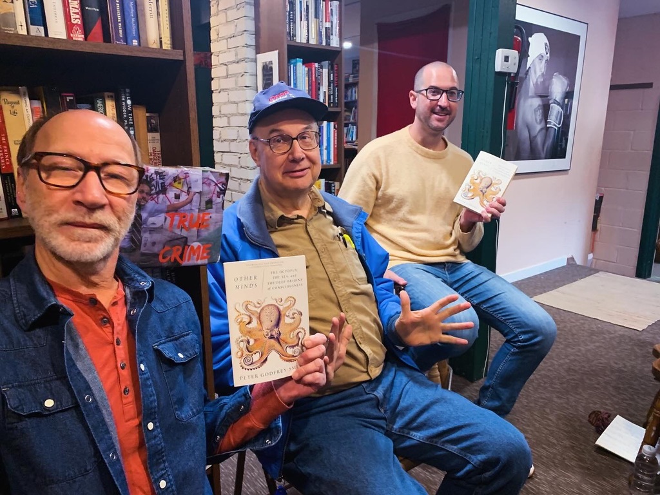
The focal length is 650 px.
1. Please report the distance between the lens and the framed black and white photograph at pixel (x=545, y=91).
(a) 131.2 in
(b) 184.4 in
a
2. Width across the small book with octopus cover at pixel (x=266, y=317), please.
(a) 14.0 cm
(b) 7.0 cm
a
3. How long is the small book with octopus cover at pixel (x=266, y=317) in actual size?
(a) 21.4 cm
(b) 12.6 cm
a
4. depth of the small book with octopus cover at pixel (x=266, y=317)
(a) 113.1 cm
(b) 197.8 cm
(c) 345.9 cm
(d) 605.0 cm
a
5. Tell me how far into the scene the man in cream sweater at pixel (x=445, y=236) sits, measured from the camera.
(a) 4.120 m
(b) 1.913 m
b
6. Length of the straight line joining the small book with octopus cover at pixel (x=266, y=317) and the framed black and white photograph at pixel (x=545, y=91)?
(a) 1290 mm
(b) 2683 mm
b
